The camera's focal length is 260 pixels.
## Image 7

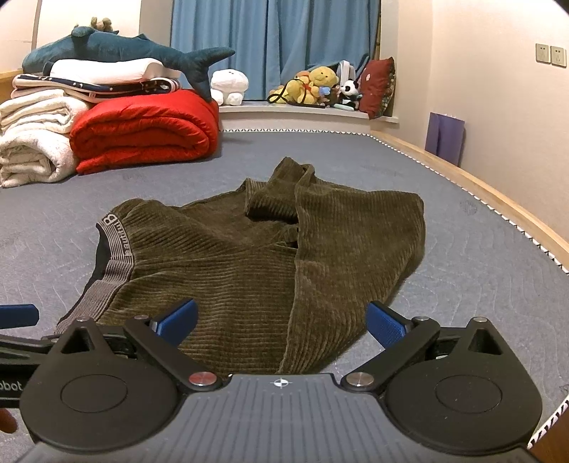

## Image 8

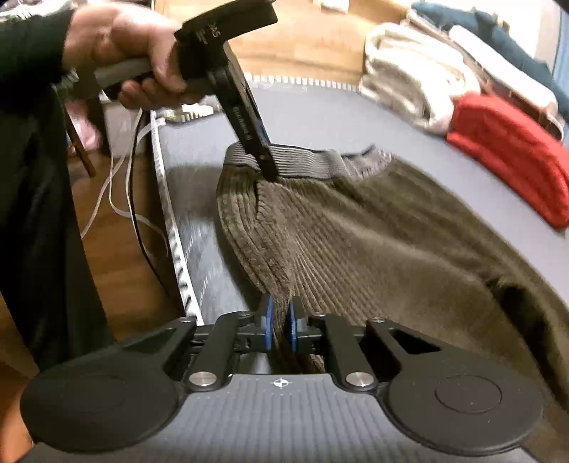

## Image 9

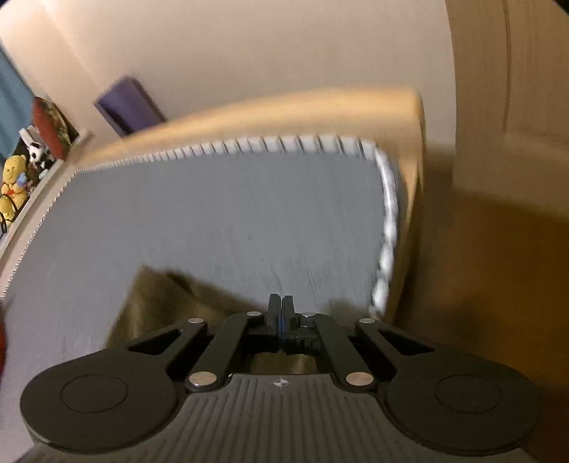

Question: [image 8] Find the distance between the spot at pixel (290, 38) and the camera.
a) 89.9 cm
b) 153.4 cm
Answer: a)

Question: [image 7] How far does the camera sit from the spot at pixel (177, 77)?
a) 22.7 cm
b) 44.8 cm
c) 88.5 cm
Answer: c)

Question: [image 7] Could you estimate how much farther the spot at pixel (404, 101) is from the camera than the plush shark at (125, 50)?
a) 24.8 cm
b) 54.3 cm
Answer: b)

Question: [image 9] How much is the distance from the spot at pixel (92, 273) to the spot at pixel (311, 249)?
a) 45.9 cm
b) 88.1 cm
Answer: a)

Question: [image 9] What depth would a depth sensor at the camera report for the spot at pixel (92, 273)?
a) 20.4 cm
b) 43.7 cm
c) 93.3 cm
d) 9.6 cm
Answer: b)

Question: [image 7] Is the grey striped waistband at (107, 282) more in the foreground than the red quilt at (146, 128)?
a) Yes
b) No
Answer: a)

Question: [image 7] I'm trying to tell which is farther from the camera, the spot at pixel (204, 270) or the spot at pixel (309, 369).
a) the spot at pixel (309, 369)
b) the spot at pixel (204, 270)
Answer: b)

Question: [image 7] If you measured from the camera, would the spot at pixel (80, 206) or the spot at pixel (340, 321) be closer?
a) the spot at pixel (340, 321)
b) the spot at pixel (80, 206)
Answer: a)

